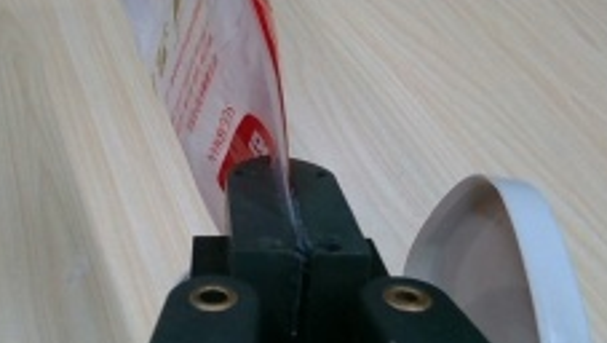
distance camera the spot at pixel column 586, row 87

approx. 0.447 meters

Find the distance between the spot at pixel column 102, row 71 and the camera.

approx. 0.393 meters

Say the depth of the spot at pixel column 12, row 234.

approx. 0.313 meters

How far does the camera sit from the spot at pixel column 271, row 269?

approx. 0.082 meters

